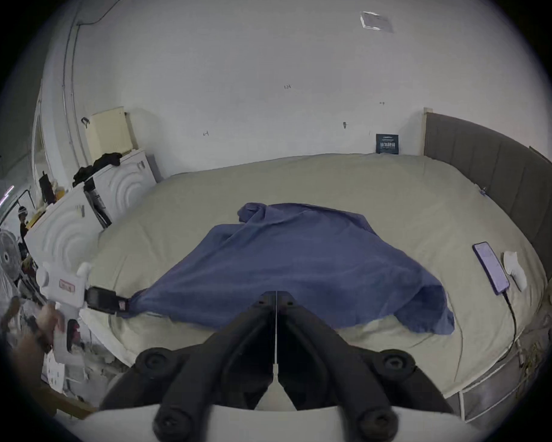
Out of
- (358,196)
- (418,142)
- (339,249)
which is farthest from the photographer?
(418,142)

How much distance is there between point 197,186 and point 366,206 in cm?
84.1

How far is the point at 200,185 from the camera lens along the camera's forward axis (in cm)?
89.7

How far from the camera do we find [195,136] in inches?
44.31

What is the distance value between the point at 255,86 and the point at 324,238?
41.87 inches

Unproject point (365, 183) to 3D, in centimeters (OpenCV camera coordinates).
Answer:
(34.2, -14.1, 59.0)

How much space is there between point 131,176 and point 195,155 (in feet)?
1.84

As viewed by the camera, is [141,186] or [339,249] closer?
[339,249]

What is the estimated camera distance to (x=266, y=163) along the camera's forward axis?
1010mm

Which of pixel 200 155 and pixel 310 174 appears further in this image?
pixel 200 155

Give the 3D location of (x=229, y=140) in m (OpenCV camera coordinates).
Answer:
(-0.335, -0.574, 1.116)

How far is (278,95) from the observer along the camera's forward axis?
2.930ft

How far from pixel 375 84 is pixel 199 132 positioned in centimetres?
127.5

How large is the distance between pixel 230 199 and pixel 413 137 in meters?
1.27

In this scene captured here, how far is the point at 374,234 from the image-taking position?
366mm

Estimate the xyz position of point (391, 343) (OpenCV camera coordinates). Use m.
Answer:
(0.175, 0.188, 0.177)

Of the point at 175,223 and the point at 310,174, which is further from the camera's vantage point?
the point at 310,174

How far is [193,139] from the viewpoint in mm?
1139

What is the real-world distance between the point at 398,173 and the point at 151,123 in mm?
1820

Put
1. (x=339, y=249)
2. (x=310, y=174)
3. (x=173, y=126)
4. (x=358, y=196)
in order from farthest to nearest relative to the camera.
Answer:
(x=173, y=126) → (x=310, y=174) → (x=358, y=196) → (x=339, y=249)

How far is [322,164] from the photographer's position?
0.84m

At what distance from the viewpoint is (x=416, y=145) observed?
2.893ft

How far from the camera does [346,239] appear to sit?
34.9 cm
